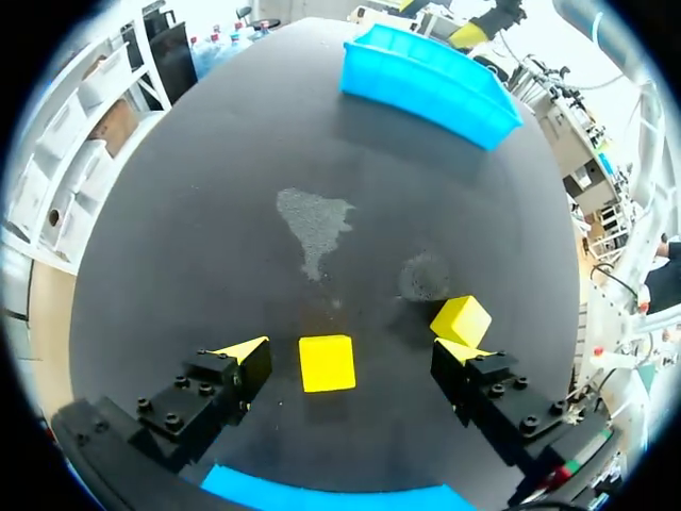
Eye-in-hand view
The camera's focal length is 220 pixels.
Let me know how far beyond the spot at pixel [368, 249] the spot at pixel [435, 139] sits along the viewing direction. Round it. Say it as you would aloud.
Five centimetres.
Find the depth of the spot at pixel [349, 89]. Round it. Say it as you would aloud.
Twenty-one centimetres.
Who is nearer to the camera, the spot at pixel [329, 87] or the spot at pixel [331, 313]?
The spot at pixel [331, 313].
If I'm looking through this camera, how far away is the spot at pixel [533, 183]? Round it. Say it as you would aloud.
Twenty-five centimetres.
